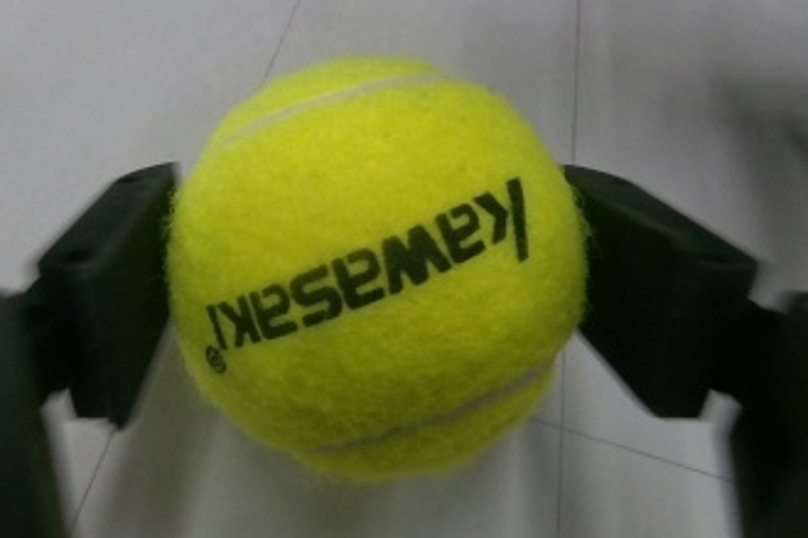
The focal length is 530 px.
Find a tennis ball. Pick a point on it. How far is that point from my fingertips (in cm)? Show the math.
Where the fingertips would meet: pixel (354, 222), depth: about 10.8 cm
Tennis ball: pixel (376, 232), depth: about 5.6 cm
Ahead = object depth - fingertip depth = 5.6 - 10.8 = -5.2 cm
Right of the fingertips: about 0.0 cm
Down from the fingertips: about 0.3 cm
Total distance = sqrt(ahead^2 + right^2 + down^2) = sqrt((-5.2)^2 + 0.0^2 + 0.3^2) = 5.2 cm
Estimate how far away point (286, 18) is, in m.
0.163
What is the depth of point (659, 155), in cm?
16.7
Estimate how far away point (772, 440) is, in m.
0.059
